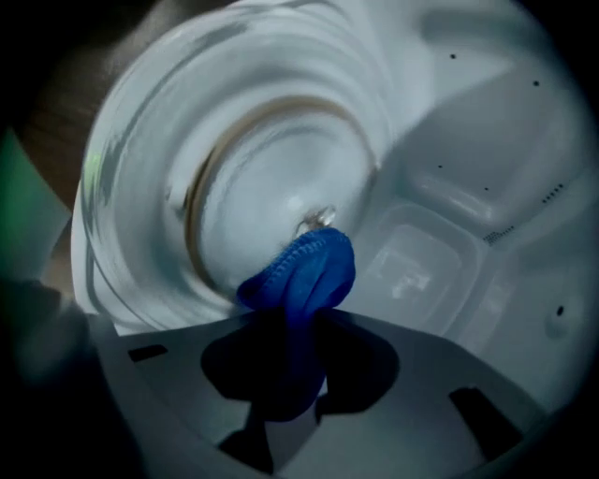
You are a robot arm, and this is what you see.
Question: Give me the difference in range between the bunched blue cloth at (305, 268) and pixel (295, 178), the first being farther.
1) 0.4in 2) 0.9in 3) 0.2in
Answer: 2)

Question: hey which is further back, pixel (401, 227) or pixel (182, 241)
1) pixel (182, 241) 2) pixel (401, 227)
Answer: 2)

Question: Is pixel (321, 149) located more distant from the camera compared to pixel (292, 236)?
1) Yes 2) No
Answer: 2)

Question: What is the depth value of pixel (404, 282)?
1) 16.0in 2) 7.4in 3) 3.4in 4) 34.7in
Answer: 2)

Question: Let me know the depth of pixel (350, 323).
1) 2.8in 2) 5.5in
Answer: 1)

